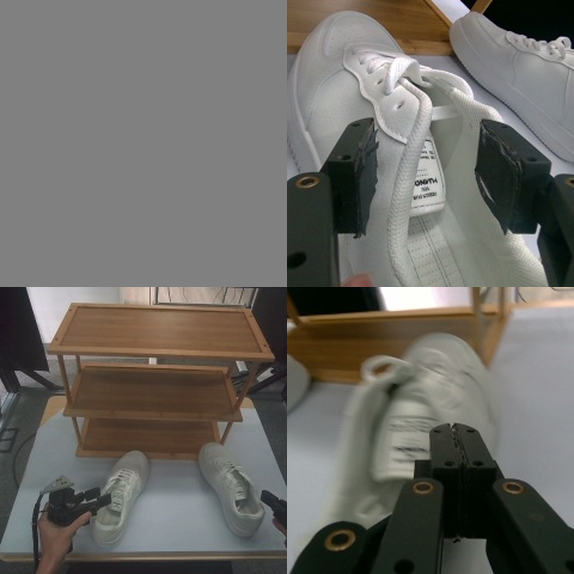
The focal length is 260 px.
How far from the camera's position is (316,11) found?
28.9 centimetres

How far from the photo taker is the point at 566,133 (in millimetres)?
368

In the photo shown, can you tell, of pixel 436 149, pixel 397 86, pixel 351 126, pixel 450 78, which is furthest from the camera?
pixel 436 149

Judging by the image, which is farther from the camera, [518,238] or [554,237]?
[518,238]

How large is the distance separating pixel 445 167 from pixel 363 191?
99 mm

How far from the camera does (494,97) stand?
40.1cm

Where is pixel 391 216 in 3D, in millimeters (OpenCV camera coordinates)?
(-13, 25, 88)

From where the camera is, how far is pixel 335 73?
16.1cm

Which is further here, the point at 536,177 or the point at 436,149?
the point at 436,149

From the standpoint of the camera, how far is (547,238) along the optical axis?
7.8 cm

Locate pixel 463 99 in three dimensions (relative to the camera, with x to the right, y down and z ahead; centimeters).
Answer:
(1.7, -2.3, 13.8)

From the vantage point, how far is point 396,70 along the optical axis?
0.411ft

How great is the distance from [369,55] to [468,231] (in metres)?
0.13

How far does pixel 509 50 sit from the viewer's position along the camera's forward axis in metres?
0.36

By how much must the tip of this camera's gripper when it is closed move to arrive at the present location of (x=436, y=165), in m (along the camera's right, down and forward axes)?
(0.003, 0.007, 0.056)

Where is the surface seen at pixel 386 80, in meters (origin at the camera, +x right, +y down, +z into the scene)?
(-0.021, -0.030, 0.124)

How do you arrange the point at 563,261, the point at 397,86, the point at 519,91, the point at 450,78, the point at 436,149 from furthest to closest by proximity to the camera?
the point at 519,91, the point at 436,149, the point at 450,78, the point at 397,86, the point at 563,261

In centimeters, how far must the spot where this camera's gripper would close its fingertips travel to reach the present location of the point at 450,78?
6.1

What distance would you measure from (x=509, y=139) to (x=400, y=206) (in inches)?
1.78

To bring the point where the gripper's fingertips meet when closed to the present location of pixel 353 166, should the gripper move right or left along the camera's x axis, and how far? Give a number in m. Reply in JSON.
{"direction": "left", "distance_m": 0.024}

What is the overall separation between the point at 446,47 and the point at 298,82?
27.4 cm

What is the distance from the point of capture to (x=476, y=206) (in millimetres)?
158

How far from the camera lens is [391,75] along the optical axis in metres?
0.12

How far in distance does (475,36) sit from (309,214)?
368 mm

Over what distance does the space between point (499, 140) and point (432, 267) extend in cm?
10.2

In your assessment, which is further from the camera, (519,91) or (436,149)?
(519,91)

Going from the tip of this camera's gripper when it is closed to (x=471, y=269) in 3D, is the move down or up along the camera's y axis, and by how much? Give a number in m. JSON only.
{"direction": "down", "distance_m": 0.071}
